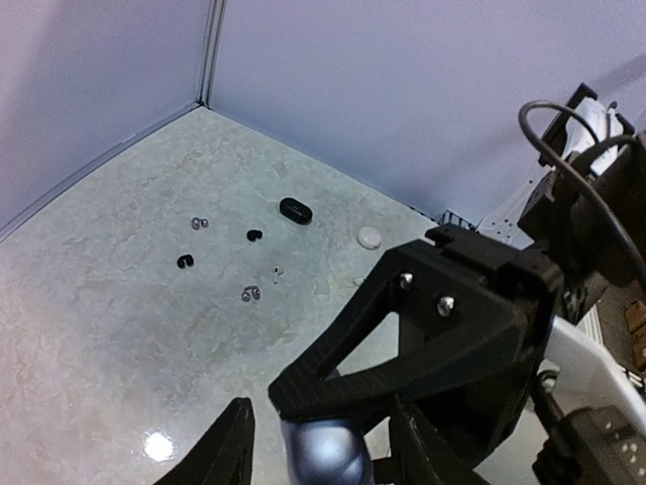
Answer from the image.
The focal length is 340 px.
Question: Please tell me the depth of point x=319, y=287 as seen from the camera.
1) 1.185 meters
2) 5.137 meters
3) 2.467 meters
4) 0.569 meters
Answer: 4

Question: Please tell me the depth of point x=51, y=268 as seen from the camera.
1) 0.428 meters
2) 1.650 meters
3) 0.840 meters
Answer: 1

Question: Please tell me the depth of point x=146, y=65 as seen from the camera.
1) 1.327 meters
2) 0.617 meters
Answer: 2

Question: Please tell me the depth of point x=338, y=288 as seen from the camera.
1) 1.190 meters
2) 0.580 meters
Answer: 2

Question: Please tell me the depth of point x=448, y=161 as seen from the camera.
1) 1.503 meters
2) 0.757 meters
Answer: 2

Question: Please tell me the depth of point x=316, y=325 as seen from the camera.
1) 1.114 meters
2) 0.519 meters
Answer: 2

